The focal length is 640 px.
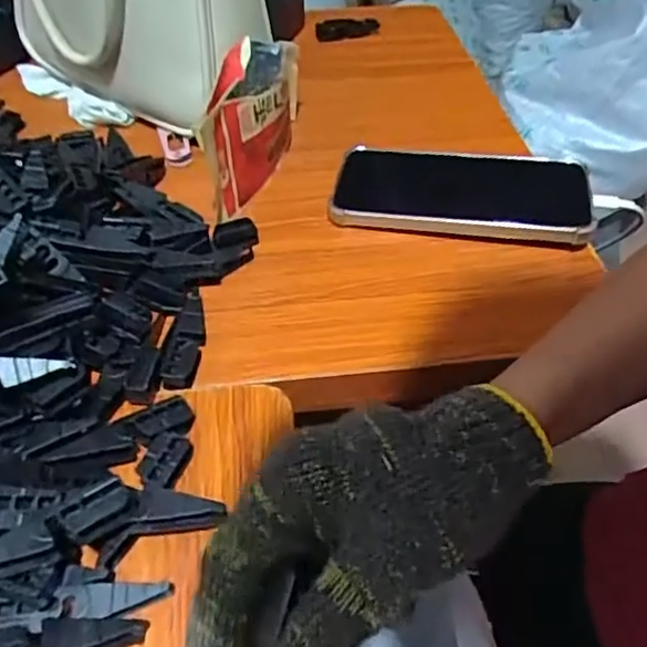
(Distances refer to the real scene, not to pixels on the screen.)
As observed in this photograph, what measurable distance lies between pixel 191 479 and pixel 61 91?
1.339ft

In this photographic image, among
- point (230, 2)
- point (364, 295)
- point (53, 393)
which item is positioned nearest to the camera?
point (53, 393)

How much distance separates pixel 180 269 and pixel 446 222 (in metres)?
0.168

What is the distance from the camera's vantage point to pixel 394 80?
1.894ft

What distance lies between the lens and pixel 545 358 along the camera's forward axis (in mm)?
276

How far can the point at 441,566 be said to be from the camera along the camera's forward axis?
220mm

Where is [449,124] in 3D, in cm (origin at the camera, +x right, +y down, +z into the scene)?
(10.1, -16.0, 51.7)

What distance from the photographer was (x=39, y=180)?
0.388 metres

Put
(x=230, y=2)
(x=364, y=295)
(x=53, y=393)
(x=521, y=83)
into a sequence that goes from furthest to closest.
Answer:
(x=521, y=83), (x=230, y=2), (x=364, y=295), (x=53, y=393)

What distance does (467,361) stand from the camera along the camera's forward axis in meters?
0.349

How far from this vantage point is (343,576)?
0.215m

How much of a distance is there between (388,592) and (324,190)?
30.9cm

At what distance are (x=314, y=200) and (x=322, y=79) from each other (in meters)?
0.184

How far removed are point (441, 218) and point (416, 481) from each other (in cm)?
22.8

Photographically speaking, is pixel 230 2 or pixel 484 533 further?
pixel 230 2

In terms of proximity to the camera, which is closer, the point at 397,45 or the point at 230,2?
the point at 230,2

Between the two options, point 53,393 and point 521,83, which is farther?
point 521,83

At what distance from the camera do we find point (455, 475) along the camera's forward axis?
22.1cm

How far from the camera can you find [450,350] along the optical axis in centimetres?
35.4

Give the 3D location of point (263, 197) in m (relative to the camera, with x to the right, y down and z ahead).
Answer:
(-0.042, -0.088, 0.450)

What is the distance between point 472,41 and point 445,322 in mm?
1540

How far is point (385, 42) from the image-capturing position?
0.620 meters

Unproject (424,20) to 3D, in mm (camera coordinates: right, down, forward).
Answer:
(104, -312, 662)
